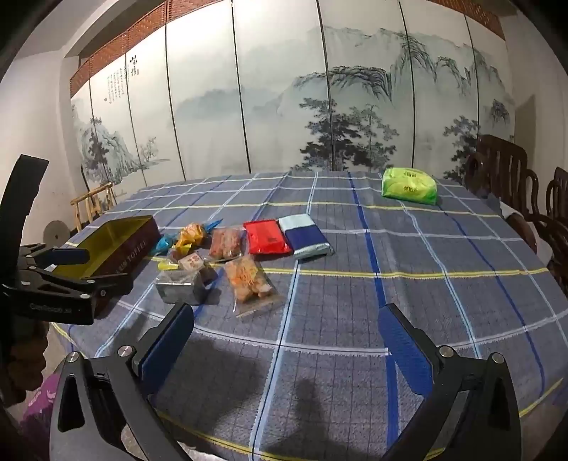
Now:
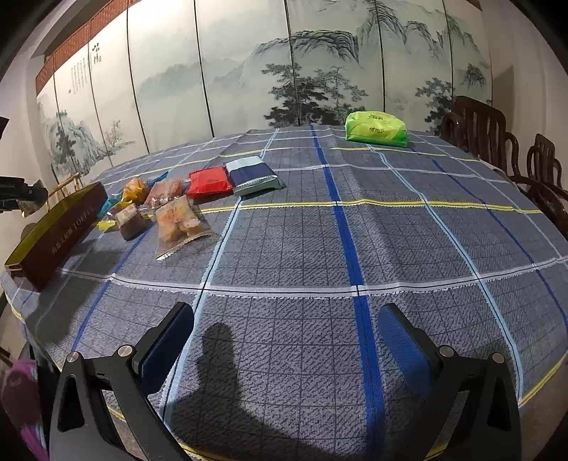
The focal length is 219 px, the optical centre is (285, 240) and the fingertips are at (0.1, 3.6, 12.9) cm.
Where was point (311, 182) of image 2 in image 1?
[355, 249]
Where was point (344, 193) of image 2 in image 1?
[382, 264]
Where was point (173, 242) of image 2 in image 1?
[247, 301]
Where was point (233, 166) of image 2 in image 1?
[287, 225]
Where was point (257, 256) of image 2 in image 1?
[319, 321]
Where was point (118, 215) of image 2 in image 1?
[182, 262]
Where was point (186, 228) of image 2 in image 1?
[259, 291]
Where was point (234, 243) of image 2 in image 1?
[299, 307]
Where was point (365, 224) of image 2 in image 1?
[397, 296]
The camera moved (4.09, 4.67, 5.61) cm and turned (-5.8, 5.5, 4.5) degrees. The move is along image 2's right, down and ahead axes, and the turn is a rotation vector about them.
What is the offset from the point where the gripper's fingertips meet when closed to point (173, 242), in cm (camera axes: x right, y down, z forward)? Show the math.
Match in image 1: (247, 301)
Lens distortion: too large to triangulate
Depth ~ 18.2 cm
Right of the camera ~ -10.3 cm
Down from the camera ~ 0.2 cm
From the fingertips = (right, down, depth) - fingertips = (-10.3, 0.2, 18.2) - (0.1, 3.6, 12.9) = (-10.4, -3.4, 5.3) cm
If I closed now, would that point be between the fingertips? no
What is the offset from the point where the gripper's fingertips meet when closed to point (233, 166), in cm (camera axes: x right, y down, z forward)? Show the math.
Match in image 1: (287, 225)
Lens distortion: too large to triangulate
Depth ~ 30.0 cm
Right of the camera ~ -7.5 cm
Down from the camera ~ -10.7 cm
From the fingertips = (right, down, depth) - fingertips = (-7.5, -10.7, 30.0) - (0.1, 3.6, 12.9) = (-7.6, -14.3, 17.1) cm
If I closed now, would that point be between the fingertips? no
